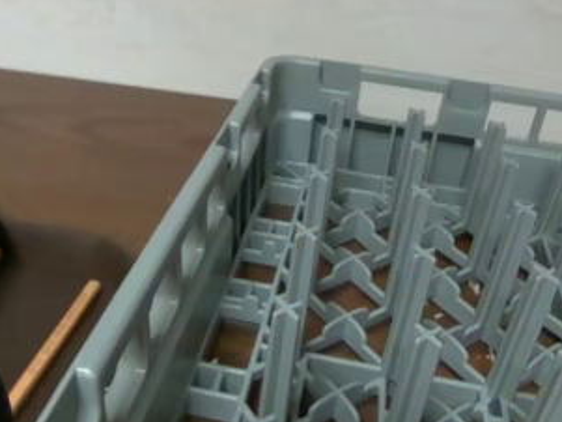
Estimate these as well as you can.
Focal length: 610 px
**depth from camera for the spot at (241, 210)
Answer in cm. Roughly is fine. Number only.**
38

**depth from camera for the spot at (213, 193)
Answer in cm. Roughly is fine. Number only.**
32

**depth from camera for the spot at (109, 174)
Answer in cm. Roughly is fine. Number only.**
47

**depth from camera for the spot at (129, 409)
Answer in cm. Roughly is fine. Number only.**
22

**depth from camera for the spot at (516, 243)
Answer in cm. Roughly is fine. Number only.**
32

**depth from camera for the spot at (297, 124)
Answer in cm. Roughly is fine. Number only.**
46

